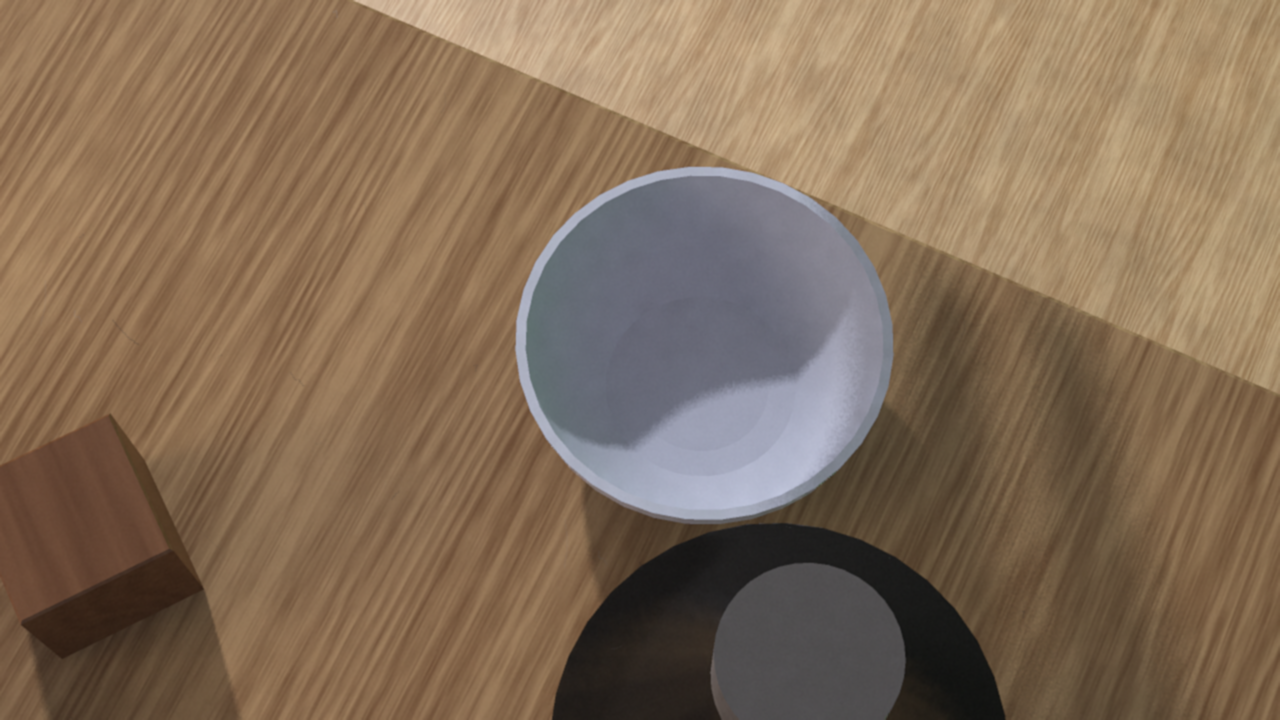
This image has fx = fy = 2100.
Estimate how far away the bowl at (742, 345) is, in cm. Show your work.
Real span ≈ 11.2 cm
Edges: (516, 345), (892, 345)
Span in the image = 892 − 516 = 376 px
Depth = focal length × real span ÷ span in the image = 2100 × 11.2 ÷ 376 = 62.6 cm
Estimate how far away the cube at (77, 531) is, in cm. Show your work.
Real span ≈ 6.3 cm
Edges: (38, 448), (123, 628)
Span in the image = √((123 − 38)² + (628 − 448)²) = 199 px
Depth = focal length × real span ÷ span in the image = 2100 × 6.3 ÷ 199 = 66.5 cm
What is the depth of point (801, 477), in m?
0.638
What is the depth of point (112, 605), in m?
0.624
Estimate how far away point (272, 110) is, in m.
0.709
